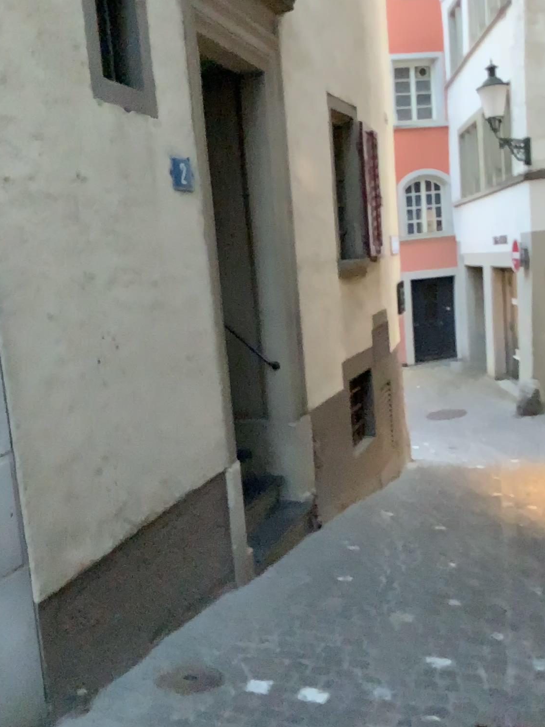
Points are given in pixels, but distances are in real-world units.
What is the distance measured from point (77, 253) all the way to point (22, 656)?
1447 mm

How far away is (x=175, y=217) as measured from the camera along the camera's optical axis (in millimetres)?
3691

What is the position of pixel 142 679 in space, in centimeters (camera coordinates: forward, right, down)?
(310, -52, 127)

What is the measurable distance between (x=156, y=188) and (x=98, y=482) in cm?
139

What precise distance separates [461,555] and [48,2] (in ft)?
12.5

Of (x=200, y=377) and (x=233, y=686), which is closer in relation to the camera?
(x=233, y=686)

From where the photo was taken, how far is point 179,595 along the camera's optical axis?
11.9 ft

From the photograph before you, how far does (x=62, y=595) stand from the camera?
9.17 ft

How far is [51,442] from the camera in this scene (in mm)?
2752

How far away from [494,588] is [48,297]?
289 centimetres

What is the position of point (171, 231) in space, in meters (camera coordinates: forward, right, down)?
(3.65, -0.48, -0.62)

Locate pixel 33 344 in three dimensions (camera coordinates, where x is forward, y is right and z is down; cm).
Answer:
(267, -83, -7)

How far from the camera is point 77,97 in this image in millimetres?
3019

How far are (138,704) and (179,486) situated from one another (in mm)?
1023

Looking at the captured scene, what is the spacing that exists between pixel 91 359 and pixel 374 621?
1.91 meters

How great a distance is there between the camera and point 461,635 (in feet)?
11.7

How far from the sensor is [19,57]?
2.68 meters

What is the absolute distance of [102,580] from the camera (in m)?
3.05

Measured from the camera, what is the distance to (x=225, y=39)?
14.8 feet
